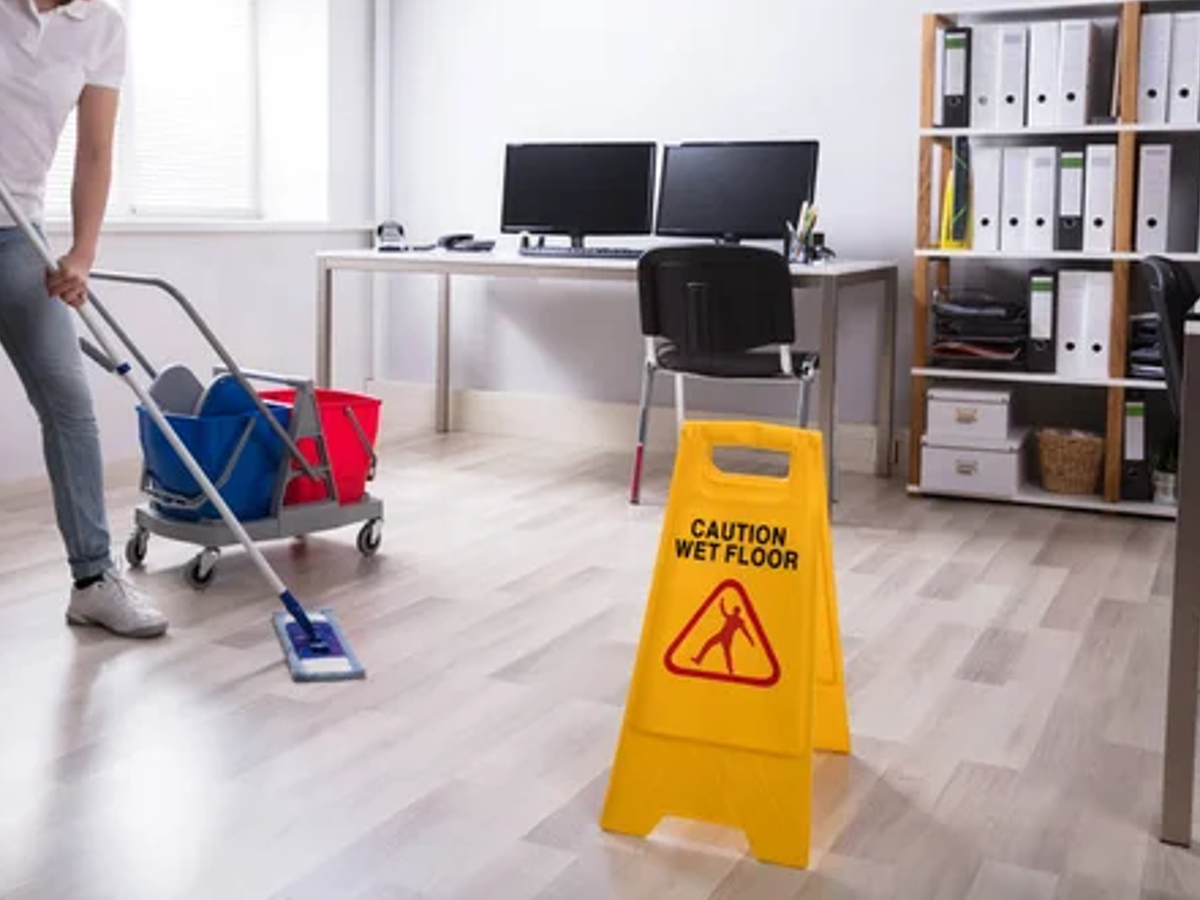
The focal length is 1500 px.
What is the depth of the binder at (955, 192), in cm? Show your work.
Opposite edges: (957, 137), (952, 248)
True size ≈ 30.8 cm
Size in pixels = √((957 - 952)² + (248 - 137)²) = 111 px
Distance from the camera = focal length · true size / size in pixels = 1500 · 30.8 / 111 = 416.2 cm
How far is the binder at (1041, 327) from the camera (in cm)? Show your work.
Opposite edges: (1042, 269), (1040, 373)
True size ≈ 27.8 cm
Size in pixels = √((1042 - 1040)² + (373 - 269)²) = 104 px
Distance from the camera = focal length · true size / size in pixels = 1500 · 27.8 / 104 = 401.0 cm
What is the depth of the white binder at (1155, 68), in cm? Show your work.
Opposite edges: (1157, 13), (1151, 124)
True size ≈ 28.8 cm
Size in pixels = √((1157 - 1151)² + (124 - 13)²) = 111 px
Distance from the camera = focal length · true size / size in pixels = 1500 · 28.8 / 111 = 389.2 cm
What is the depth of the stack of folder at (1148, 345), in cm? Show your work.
Opposite edges: (1147, 311), (1147, 380)
True size ≈ 18.0 cm
Size in pixels = 380 - 311 = 69 px
Distance from the camera = focal length · true size / size in pixels = 1500 · 18.0 / 69 = 391.3 cm
